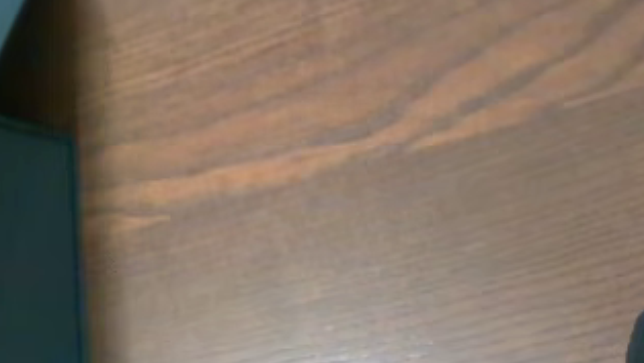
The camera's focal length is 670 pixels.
Looking at this photo, what's the depth of the spot at column 474, row 93? Reply in plain English. Roughly 32.9 centimeters from the viewpoint.
Is the spot at column 585, row 238 farther from the camera than the spot at column 249, row 325, or is it the other way around? Reply in plain English. The spot at column 249, row 325, by depth.
How far does the spot at column 318, row 269 lie from the point of view of this shot? Reply in plain English. The depth is 34.6 centimeters.
What's the distance from my viewpoint to the spot at column 515, row 156? Reply in plain English. 32.0 centimeters.
Report the point-to-point distance between the spot at column 318, row 269 and the spot at column 58, row 74. Reply in plain English. They're about 21.3 centimeters apart.
How far into the scene is the spot at column 58, row 74, counting from the camera? Reply in plain English. Roughly 41.6 centimeters.
Give the depth of the spot at column 169, row 119 relative to the camera. Reply in plain English. Looks like 38.5 centimeters.
Between the spot at column 474, row 93 and the spot at column 169, row 119, what's the distance? Reply in plain English. 17.4 centimeters
